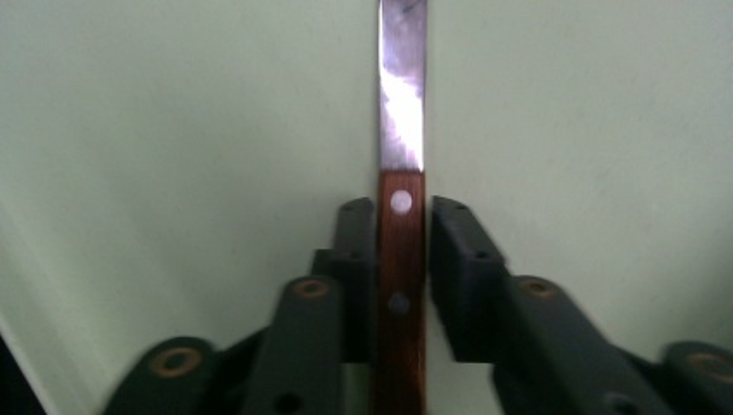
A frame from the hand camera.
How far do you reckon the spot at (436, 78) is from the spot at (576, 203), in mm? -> Approximately 58 mm.
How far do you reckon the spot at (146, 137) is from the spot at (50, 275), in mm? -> Approximately 56 mm.
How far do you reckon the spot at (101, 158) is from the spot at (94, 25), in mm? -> Approximately 48 mm.
